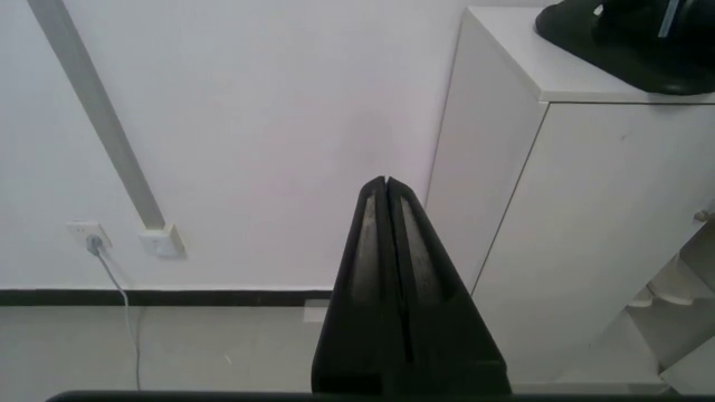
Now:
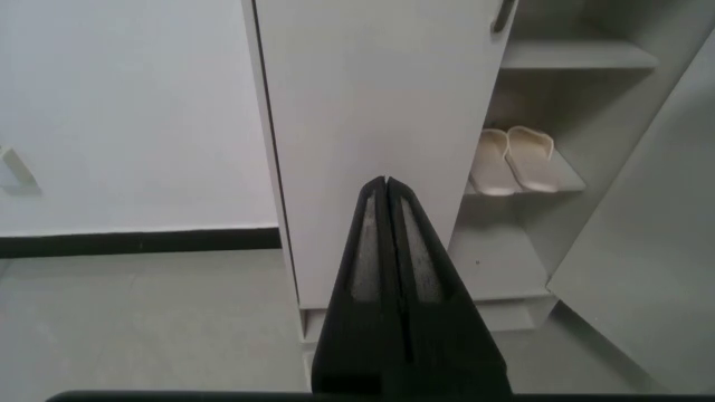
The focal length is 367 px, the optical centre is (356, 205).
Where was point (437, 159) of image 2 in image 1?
[611, 296]
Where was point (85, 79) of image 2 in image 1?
[257, 177]
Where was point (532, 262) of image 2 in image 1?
[638, 345]
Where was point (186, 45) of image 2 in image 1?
[355, 154]
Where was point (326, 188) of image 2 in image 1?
[510, 315]
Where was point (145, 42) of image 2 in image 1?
[320, 152]
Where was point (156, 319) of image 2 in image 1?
[285, 375]
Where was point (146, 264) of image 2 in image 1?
[266, 317]
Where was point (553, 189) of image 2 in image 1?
[688, 302]
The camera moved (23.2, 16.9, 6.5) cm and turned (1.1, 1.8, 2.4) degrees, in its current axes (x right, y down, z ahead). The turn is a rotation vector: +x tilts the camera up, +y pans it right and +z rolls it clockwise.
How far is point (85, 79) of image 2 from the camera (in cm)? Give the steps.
Match in image 1: (257, 177)
Lens distortion: small
Corrected for the turn = (257, 177) rotated by (-1.1, -1.8, -2.4) degrees = (244, 188)
Disparity in x = 244 - 85 = 159 px
Pixels from centre = 244 - 356 = -112 px
Depth = (focal length * move right - pixels from centre * move ahead) / disparity = (367 * 23.2 - (-112) * 6.5) / 159 = (8514.4 - (-728)) / 159 = 9242.4 / 159 = 58.1 cm
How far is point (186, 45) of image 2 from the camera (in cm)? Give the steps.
Match in image 1: (355, 154)
Lens distortion: small
Corrected for the turn = (355, 154) rotated by (-1.1, -1.8, -2.4) degrees = (342, 161)
Disparity in x = 342 - 186 = 156 px
Pixels from centre = 342 - 356 = -14 px
Depth = (focal length * move right - pixels from centre * move ahead) / disparity = (367 * 23.2 - (-14) * 6.5) / 156 = (8514.4 - (-91)) / 156 = 8605.4 / 156 = 55.2 cm
